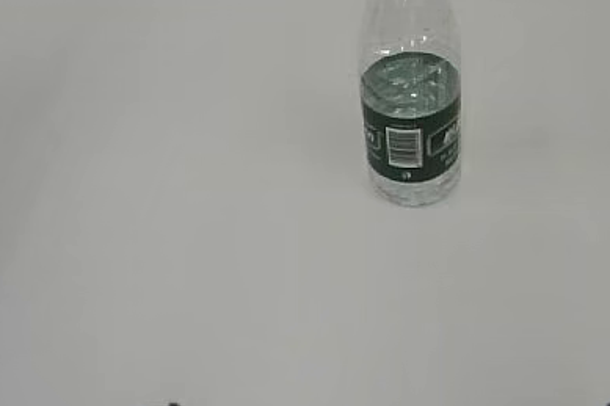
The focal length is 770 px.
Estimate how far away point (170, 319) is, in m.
0.45
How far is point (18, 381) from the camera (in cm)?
42.4
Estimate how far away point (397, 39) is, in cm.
41.8
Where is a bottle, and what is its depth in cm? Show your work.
Position in the image: (408, 55)
Edges: (359, 64), (458, 64)
Span in pixels = 458 - 359 = 99 px
Real span ≈ 5.6 cm
Distance from the camera = focal length * real span / span in pixels = 770 * 5.6 / 99 = 43.6 cm
